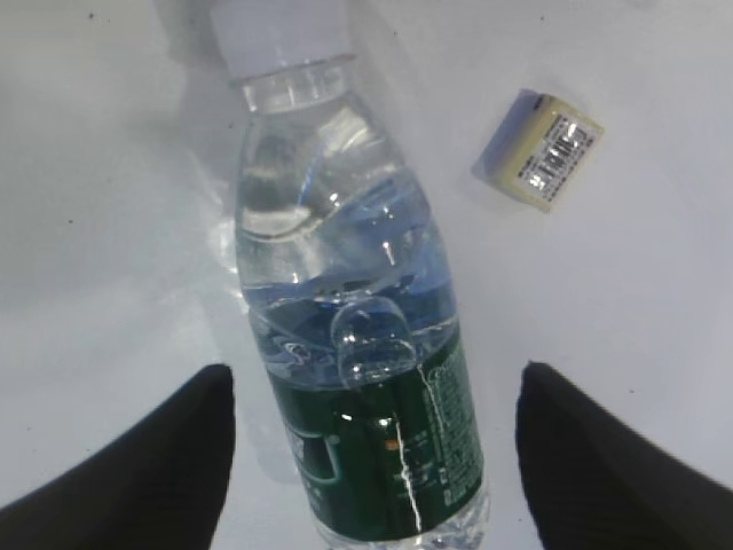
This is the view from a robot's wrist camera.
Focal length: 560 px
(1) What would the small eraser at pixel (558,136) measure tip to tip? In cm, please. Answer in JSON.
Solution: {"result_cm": 3.2}
